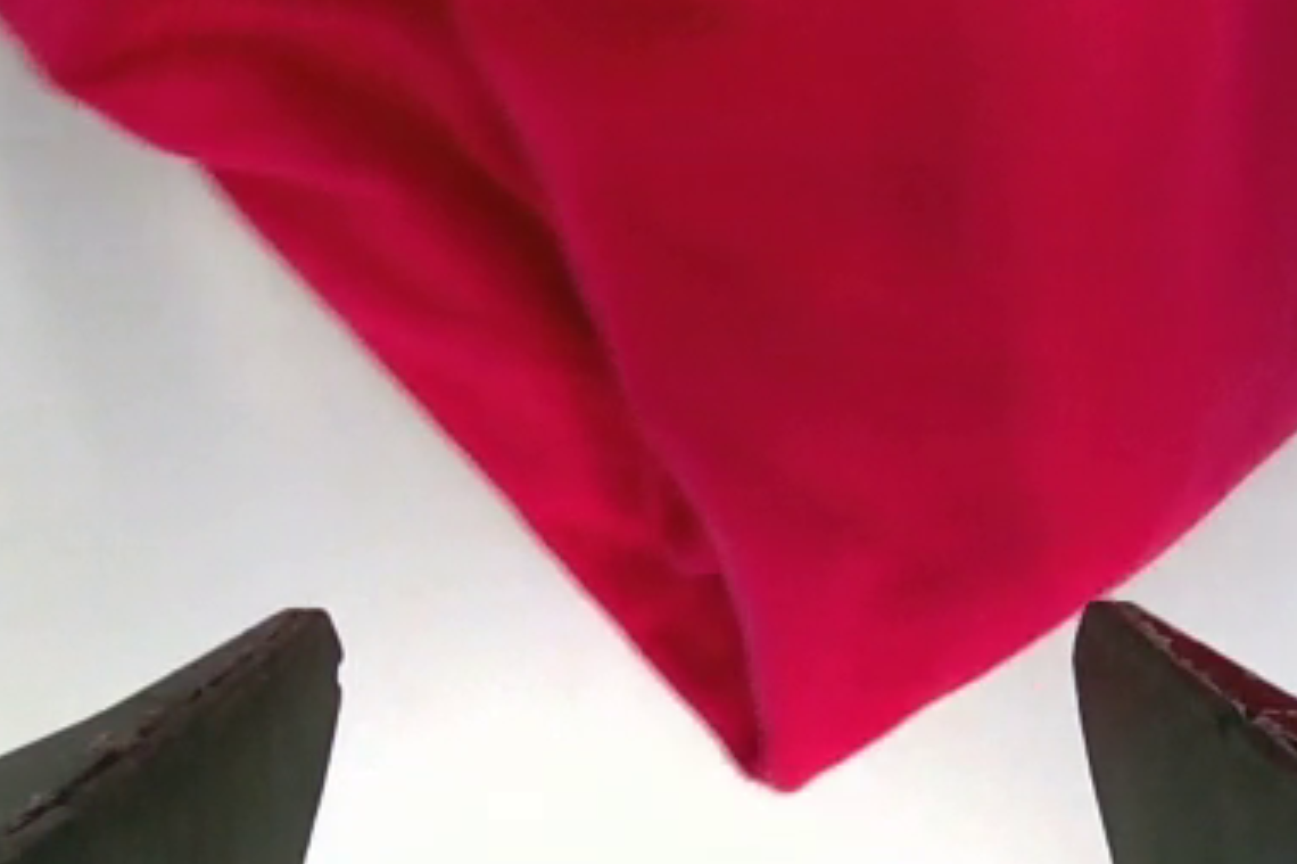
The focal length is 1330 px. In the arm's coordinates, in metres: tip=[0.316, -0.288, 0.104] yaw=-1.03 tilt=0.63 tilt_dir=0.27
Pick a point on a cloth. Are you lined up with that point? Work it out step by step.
Cloth: at (868, 107)
Going straight down, the gripper lands at: (600, 446)
Offset right in the image ≈ 0.031 m
Offset up in the image ≈ 0.056 m
Image right, in the arm's axes = (cos(yaw), sin(yaw)) = (cos(-1.03), sin(-1.03)) = (0.515, -0.857)
Image up, in the arm's axes = (-sin(yaw), cos(yaw)) = (0.857, 0.515)
Move = offset right × image right + offset up × image up = 0.031 × (0.515, -0.857) + 0.056 × (0.857, 0.515) = (0.064, 0.002) m
Goal = tip + move = (0.316, -0.288) + (0.064, 0.002) = (0.380, -0.286) m
Length of the move = √(0.064² + 0.002²) = 0.064 m
Lined up (within 0.02 m)? 0.064 ≥ 0.02, so no
